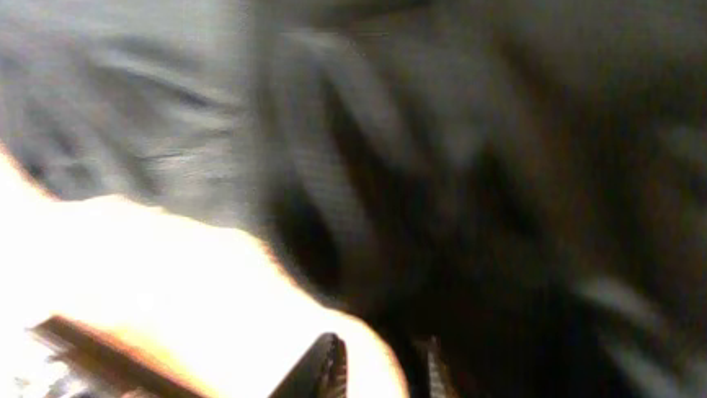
- Which one is less deep in the scene, the spot at (x=102, y=312) or the spot at (x=64, y=167)?
- The spot at (x=64, y=167)
- What's the camera's distance to the spot at (x=46, y=283)? No need to be exact.
- Roughly 0.37 meters
- distance from camera to the spot at (x=193, y=374)? No need to be exact.
- Roughly 0.32 meters
- How far is the spot at (x=126, y=181) from where the picture was taken? No need to be exact.
- Roughly 0.19 meters
- What distance separates the spot at (x=165, y=371) from the camera? No need to be exact.
- Roughly 0.34 meters
- From where this photo was taken, how far away is the spot at (x=54, y=281)? No need to be exact.
- Roughly 0.36 meters
